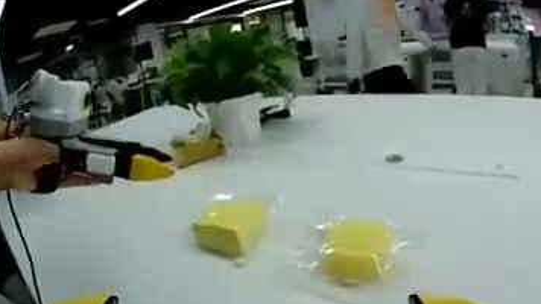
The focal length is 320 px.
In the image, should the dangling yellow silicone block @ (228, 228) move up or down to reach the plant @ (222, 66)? up
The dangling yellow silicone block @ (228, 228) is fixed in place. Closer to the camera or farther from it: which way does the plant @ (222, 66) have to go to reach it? closer
